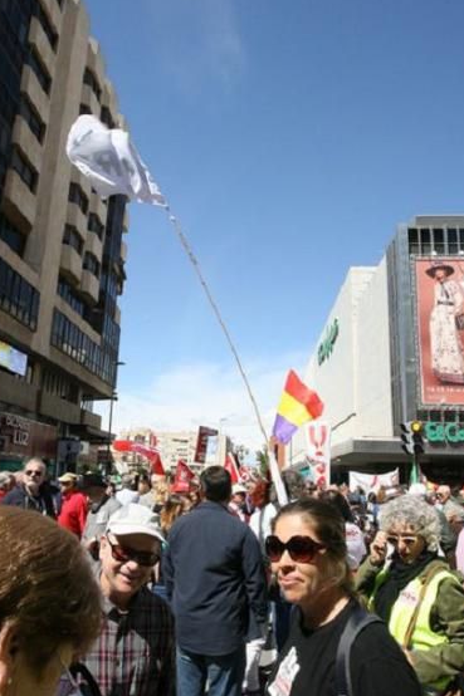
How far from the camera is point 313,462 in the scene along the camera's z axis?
10.0 meters

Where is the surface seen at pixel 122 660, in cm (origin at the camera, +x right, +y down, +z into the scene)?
(-43, 123, 200)

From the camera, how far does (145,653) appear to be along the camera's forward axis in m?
2.06

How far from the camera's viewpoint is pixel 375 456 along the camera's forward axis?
48.3m

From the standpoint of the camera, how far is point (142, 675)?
203 cm

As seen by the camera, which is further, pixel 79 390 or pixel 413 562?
pixel 79 390

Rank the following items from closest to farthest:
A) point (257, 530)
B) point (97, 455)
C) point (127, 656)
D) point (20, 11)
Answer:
point (127, 656) < point (257, 530) < point (20, 11) < point (97, 455)

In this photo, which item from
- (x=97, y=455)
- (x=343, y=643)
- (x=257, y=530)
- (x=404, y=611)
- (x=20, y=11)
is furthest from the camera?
(x=97, y=455)

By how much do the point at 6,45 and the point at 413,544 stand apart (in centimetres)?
3273

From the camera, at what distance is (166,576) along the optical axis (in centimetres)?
424

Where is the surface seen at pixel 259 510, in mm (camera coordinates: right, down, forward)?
(340, 2005, 6322)

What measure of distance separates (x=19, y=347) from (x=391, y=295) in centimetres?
3381

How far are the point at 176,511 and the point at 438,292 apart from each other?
1794 inches

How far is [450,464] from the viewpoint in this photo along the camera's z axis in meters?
47.6

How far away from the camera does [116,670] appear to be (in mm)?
1971

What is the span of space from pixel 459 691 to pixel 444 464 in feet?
163

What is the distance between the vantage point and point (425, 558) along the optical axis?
9.22 feet

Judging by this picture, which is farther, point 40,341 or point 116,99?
point 116,99

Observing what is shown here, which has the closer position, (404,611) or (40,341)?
(404,611)

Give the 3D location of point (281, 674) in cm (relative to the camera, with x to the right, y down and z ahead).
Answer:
(19, 129, 200)

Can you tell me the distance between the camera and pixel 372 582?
11.3 feet

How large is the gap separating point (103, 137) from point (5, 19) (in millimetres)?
27275

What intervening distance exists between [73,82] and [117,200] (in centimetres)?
1457
